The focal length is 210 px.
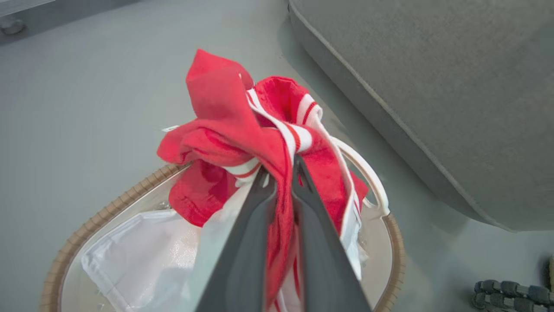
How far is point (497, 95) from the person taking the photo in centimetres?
21.7

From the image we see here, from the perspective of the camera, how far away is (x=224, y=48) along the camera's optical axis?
45.3 cm

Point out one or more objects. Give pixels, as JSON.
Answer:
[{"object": "basket", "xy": [376, 181]}]

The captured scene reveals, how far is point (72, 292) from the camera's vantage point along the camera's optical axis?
0.551 feet

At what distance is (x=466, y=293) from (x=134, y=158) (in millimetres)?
680

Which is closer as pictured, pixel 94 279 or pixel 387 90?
pixel 94 279

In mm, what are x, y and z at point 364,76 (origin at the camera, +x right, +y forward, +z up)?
(137, 327, 137)

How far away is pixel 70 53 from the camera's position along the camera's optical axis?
371 millimetres

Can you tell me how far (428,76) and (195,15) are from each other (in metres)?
0.480

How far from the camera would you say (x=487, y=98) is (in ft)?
0.738

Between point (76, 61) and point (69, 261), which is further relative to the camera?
point (76, 61)

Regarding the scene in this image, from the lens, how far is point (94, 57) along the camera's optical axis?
37.9cm

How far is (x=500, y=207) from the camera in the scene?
272 millimetres

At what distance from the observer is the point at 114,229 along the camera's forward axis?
20.2cm

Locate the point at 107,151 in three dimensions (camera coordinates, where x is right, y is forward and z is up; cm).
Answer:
(-27.9, 33.9, 2.3)

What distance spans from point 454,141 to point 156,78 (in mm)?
502

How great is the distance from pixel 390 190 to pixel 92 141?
0.558 metres

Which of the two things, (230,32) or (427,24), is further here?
(230,32)
